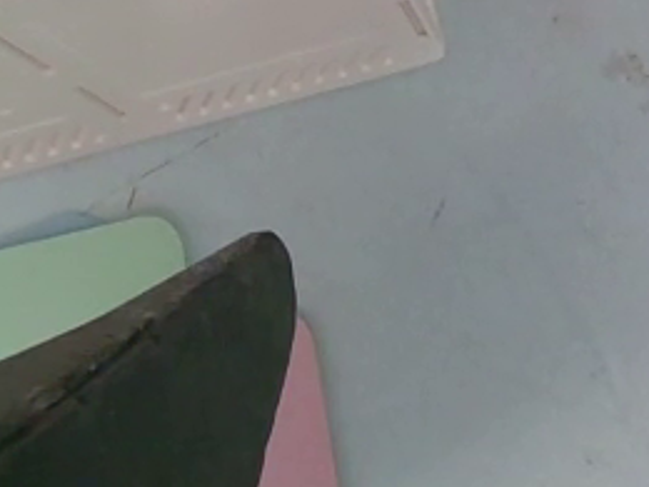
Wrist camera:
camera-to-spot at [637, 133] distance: 27 centimetres
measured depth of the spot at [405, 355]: 28 centimetres
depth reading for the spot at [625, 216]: 27 centimetres
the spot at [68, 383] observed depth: 11 centimetres
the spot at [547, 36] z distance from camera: 28 centimetres
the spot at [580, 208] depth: 27 centimetres
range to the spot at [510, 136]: 28 centimetres
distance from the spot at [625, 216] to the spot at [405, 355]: 7 centimetres
